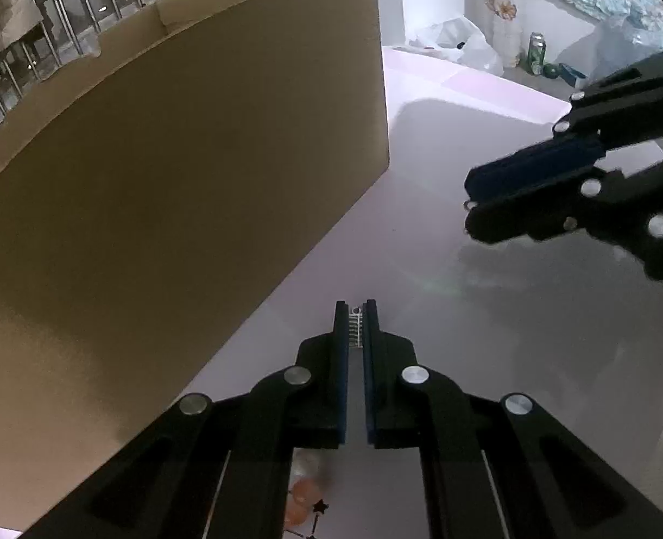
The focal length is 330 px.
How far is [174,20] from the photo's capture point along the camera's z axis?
0.606ft

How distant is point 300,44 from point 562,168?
3.94 inches

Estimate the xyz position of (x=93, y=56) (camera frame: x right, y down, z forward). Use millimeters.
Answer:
(-190, -154, 169)

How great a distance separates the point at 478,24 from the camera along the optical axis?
1045mm

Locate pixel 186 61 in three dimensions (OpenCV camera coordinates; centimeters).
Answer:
(-3.6, -4.8, 6.3)

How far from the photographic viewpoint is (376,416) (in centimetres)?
7.2

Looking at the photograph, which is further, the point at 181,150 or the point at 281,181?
the point at 281,181

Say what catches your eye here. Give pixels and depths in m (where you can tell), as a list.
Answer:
- small silver ribbed trinket (355, 327)
- orange trinket (295, 509): 0.099 m

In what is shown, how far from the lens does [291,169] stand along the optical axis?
0.118 meters

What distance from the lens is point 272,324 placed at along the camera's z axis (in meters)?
0.142

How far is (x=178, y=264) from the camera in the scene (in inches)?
3.84

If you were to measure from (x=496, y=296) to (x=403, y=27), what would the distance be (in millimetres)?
1223

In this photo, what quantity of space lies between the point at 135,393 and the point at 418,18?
1.354 metres

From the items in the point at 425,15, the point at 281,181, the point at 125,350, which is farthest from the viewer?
the point at 425,15

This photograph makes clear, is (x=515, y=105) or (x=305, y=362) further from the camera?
(x=515, y=105)

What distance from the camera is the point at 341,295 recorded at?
0.143 metres

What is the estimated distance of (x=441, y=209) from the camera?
0.157 m

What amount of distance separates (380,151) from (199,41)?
0.379 ft
